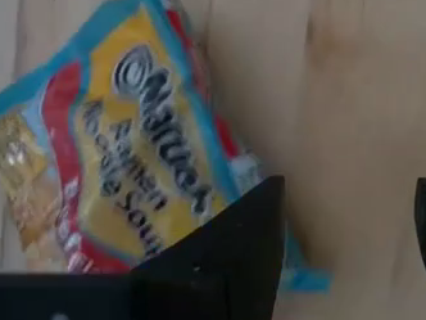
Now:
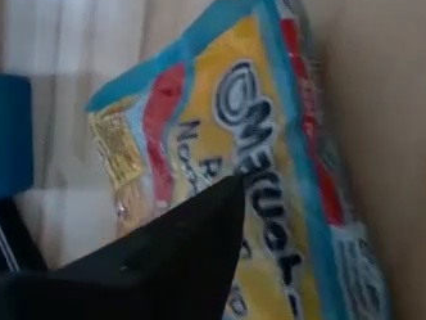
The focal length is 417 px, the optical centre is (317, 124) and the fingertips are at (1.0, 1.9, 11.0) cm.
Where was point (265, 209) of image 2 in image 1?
[173, 156]
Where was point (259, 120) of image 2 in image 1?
[159, 85]
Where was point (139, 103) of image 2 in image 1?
[34, 104]
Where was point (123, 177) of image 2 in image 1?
[22, 181]
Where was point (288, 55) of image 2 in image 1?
[176, 34]
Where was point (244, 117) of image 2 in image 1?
[144, 87]
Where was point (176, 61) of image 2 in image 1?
[68, 61]
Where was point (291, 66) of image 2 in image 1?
[180, 41]
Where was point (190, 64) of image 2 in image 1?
[85, 59]
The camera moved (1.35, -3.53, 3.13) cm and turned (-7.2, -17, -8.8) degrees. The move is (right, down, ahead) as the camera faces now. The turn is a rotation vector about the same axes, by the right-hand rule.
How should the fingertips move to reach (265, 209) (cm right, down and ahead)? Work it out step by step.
Same point in image 1: (173, 156)
Lens distortion: small
Without the rotation = (173, 156) rotated by (7.2, 17, 8.8) degrees = (303, 91)
Disparity in y = 91 - 209 = -118 px
Pixels from centre = 91 - 124 = -33 px
Depth = (focal length * move down - pixels from centre * move ahead) / disparity = (417 * (-3.53) - (-33) * 3.13) / (-118) = (-1472.01 - (-103.29)) / (-118) = -1368.72 / (-118) = 11.6 cm
Right of the camera = (x - centre x) * depth / focal length = (265 - 317) * 11.6 / 417 = -1.4 cm
Down from the camera = (y - centre y) * depth / focal length = (209 - 124) * 11.6 / 417 = 2.4 cm
From the fingertips = (right, down, depth) - fingertips = (-1.4, 2.4, 11.6) - (1.0, 1.9, 11.0) = (-2.4, 0.5, 0.6) cm
Between the fingers? maybe
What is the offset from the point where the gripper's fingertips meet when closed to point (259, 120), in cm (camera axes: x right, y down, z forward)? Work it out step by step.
Same point in image 1: (159, 85)
Lens distortion: small
Without the rotation = (159, 85) rotated by (7.2, 17, 8.8) degrees = (299, 21)
Disparity in y = 21 - 120 = -99 px
Pixels from centre = 21 - 124 = -103 px
Depth = (focal length * move down - pixels from centre * move ahead) / disparity = (417 * (-3.53) - (-103) * 3.13) / (-99) = (-1472.01 - (-322.39)) / (-99) = -1149.62 / (-99) = 11.6 cm
Right of the camera = (x - centre x) * depth / focal length = (259 - 317) * 11.6 / 417 = -1.6 cm
Down from the camera = (y - centre y) * depth / focal length = (120 - 124) * 11.6 / 417 = -0.1 cm
From the fingertips = (right, down, depth) - fingertips = (-1.6, -0.1, 11.6) - (1.0, 1.9, 11.0) = (-2.6, -2.0, 0.6) cm
Between the fingers? maybe
